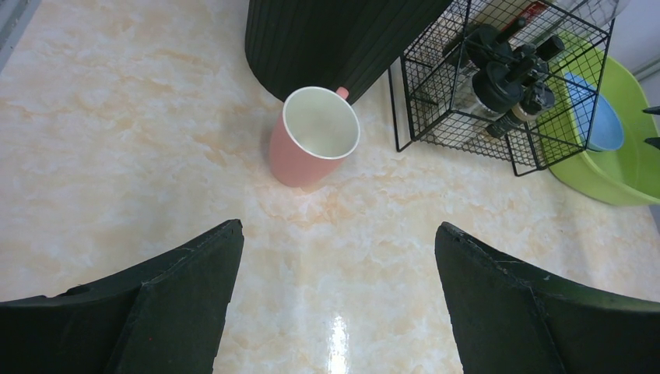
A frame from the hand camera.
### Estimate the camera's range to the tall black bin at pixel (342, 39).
about 33.0 centimeters

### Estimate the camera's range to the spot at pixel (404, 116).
about 52.3 centimeters

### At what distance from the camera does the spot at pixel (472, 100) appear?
about 41.6 centimeters

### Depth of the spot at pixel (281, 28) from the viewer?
about 34.9 centimeters

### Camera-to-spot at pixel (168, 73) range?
about 39.5 centimeters

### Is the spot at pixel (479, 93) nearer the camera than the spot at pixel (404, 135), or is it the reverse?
the spot at pixel (479, 93)

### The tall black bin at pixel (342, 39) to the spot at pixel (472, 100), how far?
about 18.7 centimeters

